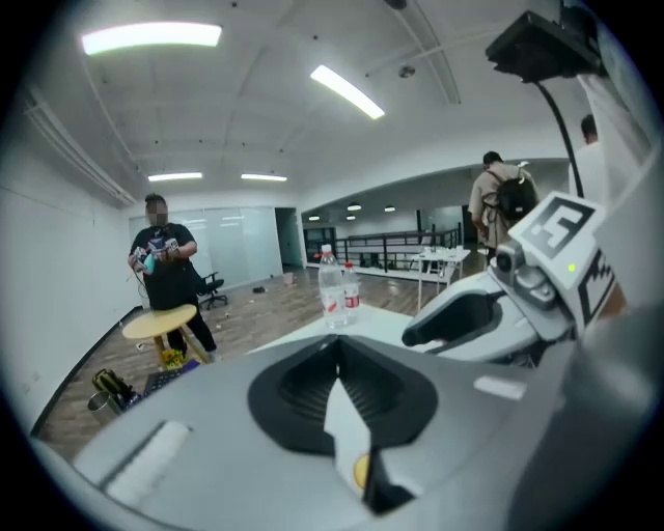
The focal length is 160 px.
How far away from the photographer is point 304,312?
2.311 metres

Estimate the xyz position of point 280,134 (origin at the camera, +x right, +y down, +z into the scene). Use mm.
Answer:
(-1186, -2884, 2985)

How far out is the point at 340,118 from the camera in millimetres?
2645

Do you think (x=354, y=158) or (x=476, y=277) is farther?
(x=354, y=158)

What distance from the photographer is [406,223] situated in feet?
14.598

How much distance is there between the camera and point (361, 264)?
4.397 meters

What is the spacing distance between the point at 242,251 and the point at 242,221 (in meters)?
0.899

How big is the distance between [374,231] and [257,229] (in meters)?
3.670

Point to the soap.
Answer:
(360, 472)

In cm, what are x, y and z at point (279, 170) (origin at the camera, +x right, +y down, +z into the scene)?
(-172.6, -290.8, 465.9)

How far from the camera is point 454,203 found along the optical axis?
3.950 m

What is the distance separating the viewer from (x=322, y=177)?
4.359 meters

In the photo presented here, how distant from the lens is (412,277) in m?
2.939

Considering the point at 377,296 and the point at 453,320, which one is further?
the point at 377,296

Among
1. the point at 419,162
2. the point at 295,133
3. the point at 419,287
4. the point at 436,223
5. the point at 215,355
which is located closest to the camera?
the point at 215,355

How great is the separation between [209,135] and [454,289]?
14.354 ft

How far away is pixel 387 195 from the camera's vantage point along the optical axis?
14.771 feet

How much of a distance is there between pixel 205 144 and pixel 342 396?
474.6 centimetres
